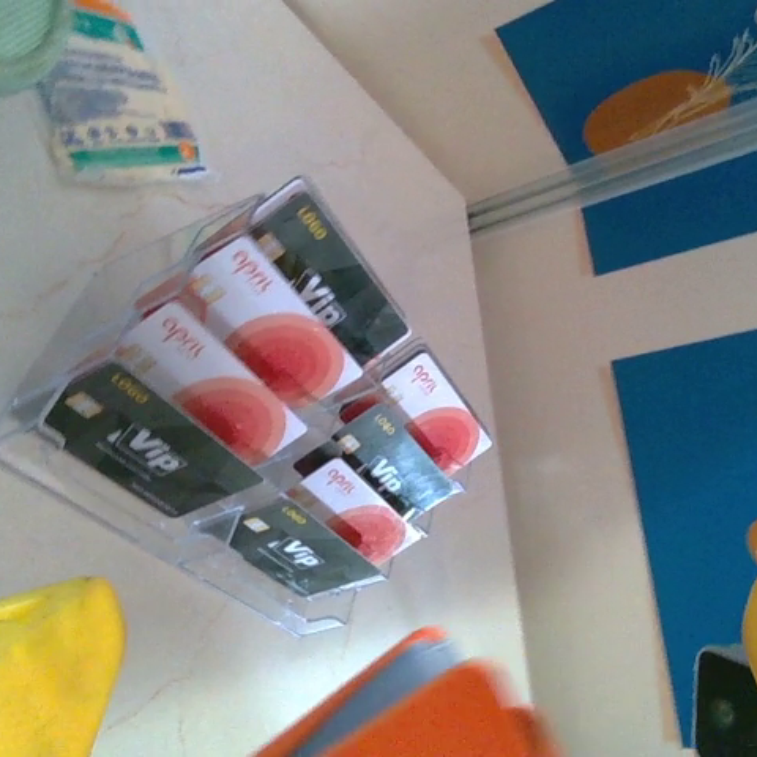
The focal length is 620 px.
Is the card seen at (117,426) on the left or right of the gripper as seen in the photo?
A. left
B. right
A. left
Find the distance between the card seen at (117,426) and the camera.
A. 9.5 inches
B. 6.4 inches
A. 9.5 inches
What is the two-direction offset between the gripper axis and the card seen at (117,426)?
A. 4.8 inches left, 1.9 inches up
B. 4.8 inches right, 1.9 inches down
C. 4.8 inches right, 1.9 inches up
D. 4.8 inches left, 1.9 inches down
D. 4.8 inches left, 1.9 inches down
